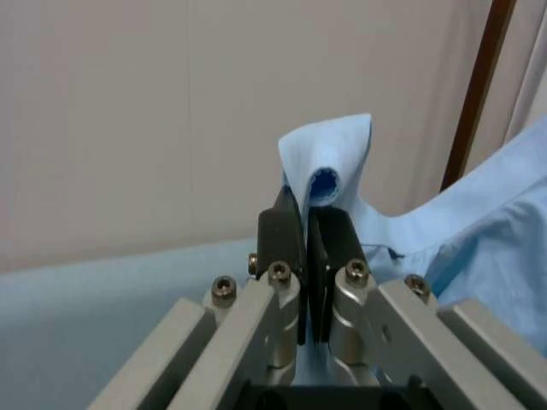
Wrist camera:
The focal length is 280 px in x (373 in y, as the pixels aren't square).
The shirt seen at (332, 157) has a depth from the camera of 0.116 metres.
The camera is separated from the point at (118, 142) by 0.600 metres.
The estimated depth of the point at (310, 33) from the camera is 0.673 metres.
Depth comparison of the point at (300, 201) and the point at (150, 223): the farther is the point at (150, 223).
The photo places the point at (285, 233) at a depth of 0.108 metres.
